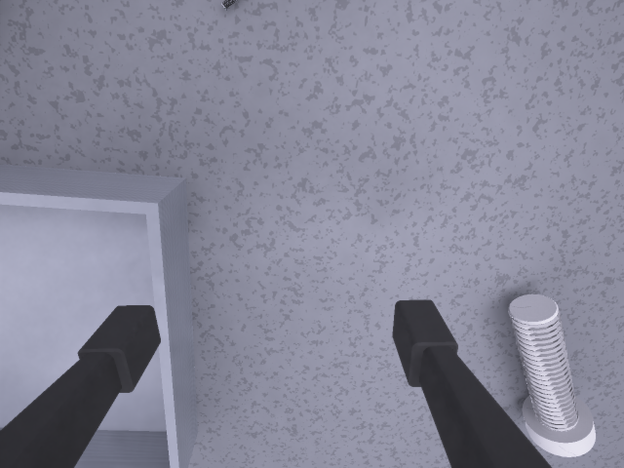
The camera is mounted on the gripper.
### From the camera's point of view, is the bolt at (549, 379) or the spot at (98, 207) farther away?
the bolt at (549, 379)

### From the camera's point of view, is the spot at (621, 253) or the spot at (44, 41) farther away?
the spot at (621, 253)

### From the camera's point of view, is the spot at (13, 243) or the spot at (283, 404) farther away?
the spot at (283, 404)

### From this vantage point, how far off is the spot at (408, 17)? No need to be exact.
127 mm

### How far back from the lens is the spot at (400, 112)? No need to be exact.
140 mm

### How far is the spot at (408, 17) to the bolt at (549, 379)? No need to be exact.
168 mm

